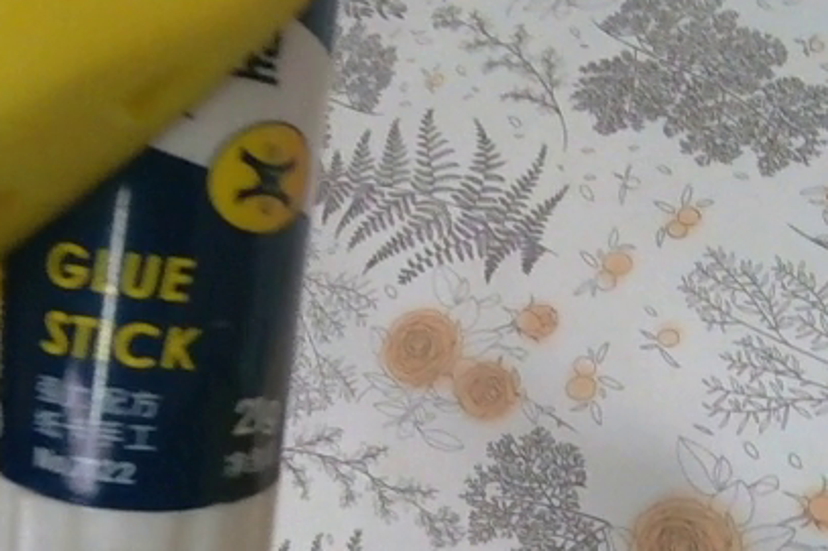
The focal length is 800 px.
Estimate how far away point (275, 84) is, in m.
0.056
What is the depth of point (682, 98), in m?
0.378
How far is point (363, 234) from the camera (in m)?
0.428
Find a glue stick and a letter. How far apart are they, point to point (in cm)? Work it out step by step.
Glue stick: at (151, 303), depth ≈ 5.6 cm
Letter: at (66, 273), depth ≈ 5.6 cm
Difference across the image ≈ 0.6 cm
Depth difference = 5.6 - 5.6 = 0.0 cm
Distance = sqrt(difference across the image^2 + depth difference^2) = sqrt(0.6^2 + 0.0^2) = 0.6 cm
